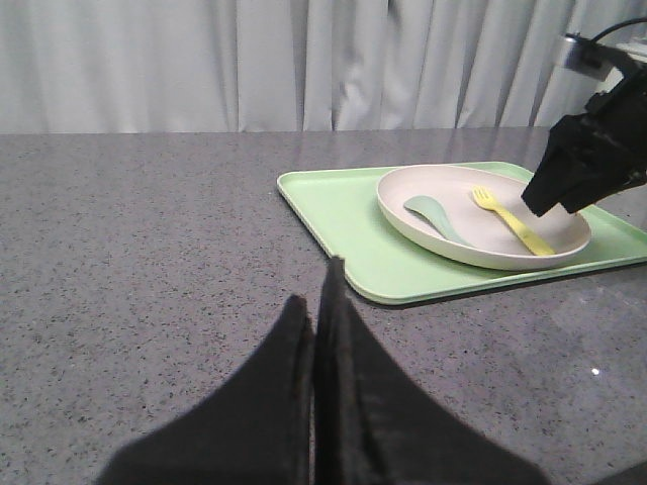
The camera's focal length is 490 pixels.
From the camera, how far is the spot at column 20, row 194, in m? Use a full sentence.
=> Seen from the camera, the spot at column 20, row 194 lies at a depth of 0.518 meters.
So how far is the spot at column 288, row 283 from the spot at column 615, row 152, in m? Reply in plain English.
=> Straight-line distance, the spot at column 288, row 283 to the spot at column 615, row 152: 0.289 meters.
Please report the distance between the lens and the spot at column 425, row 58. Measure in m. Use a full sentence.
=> The camera depth at the spot at column 425, row 58 is 0.866 meters.
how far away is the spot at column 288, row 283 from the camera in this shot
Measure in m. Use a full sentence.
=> Along the camera's viewing axis, the spot at column 288, row 283 is 0.424 meters out.
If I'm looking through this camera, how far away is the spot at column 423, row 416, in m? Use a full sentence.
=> The range from the camera to the spot at column 423, row 416 is 0.071 meters.
